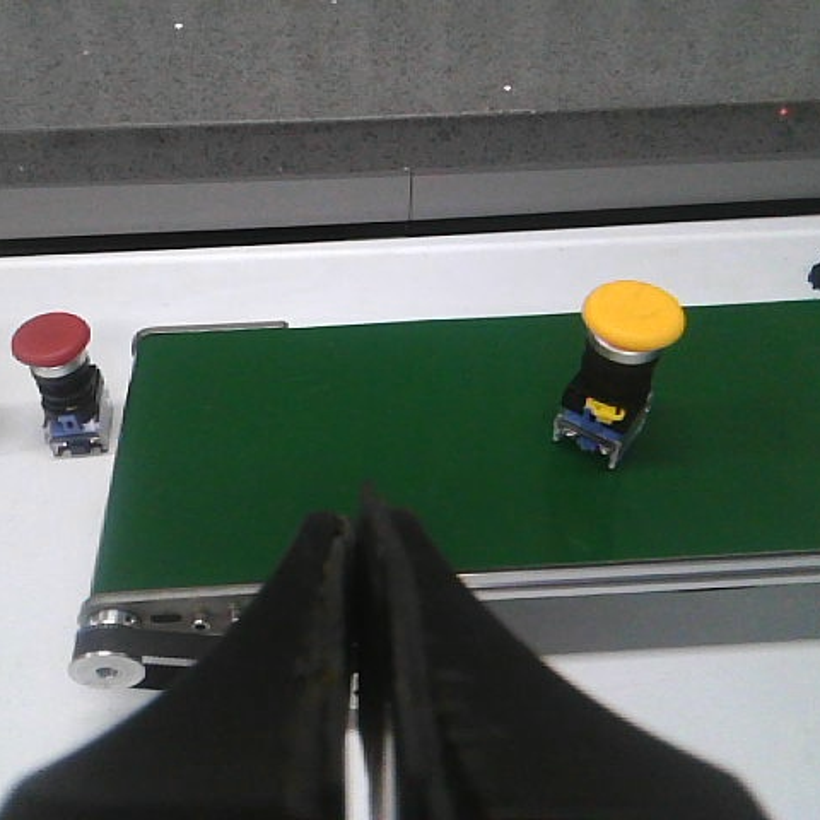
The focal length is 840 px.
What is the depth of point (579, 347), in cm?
41.8
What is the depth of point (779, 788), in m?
0.34
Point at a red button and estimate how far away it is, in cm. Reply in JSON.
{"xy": [48, 340], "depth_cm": 42.1}
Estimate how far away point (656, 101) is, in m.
0.54
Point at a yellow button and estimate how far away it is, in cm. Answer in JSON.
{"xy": [636, 316], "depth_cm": 32.4}
